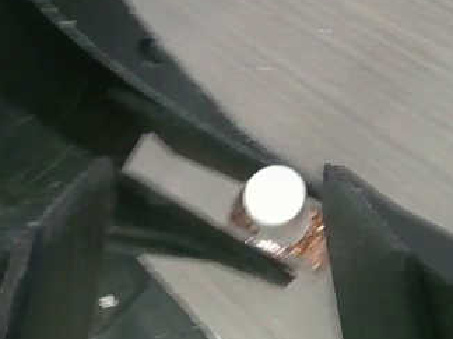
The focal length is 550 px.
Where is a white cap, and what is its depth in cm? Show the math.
Pixel: (276, 190)
Opposite edges: (243, 196), (305, 196)
Size in pixels = 305 - 243 = 62 px
Real size ≈ 1.6 cm
Distance = focal length × real size / size in pixels = 550 × 1.6 / 62 = 14.2 cm
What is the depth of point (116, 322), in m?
0.488
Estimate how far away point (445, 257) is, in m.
0.084
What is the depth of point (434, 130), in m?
0.475
